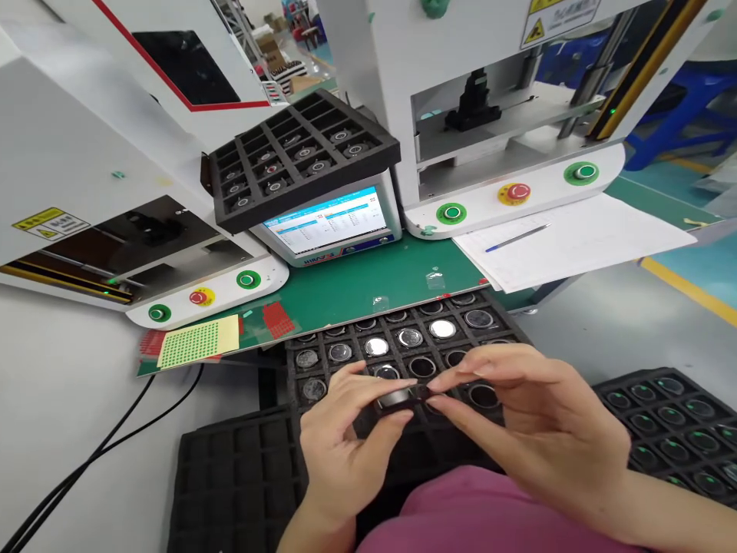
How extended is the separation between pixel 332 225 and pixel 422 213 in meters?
0.191

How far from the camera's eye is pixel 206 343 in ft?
1.733

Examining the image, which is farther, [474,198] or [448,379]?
[474,198]

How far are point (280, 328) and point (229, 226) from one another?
294 millimetres

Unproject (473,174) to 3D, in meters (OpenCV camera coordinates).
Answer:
(0.211, -0.283, 0.544)

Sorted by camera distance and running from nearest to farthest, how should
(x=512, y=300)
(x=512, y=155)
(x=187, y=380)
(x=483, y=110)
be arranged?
(x=483, y=110) < (x=512, y=155) < (x=187, y=380) < (x=512, y=300)

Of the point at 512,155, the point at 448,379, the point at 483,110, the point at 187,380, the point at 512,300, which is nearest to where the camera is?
the point at 448,379

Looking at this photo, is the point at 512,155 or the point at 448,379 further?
the point at 512,155

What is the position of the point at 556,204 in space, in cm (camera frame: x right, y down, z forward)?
(36.6, -18.9, 54.2)

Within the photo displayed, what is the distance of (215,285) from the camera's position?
0.541 metres

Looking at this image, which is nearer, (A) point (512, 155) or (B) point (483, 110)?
(B) point (483, 110)

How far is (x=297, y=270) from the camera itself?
610mm

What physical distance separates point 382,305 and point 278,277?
0.256m

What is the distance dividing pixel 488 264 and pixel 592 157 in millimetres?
315

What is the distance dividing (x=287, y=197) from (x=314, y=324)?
32.7cm

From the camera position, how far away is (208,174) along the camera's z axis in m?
0.469

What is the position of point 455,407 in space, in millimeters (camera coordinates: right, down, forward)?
(52, 107, 159)

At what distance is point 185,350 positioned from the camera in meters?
0.529

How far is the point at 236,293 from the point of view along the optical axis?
54.4 centimetres

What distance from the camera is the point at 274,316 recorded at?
53.5 centimetres

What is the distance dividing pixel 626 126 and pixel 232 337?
2.943 feet

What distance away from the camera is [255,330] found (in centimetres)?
52.2

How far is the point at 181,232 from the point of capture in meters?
0.530
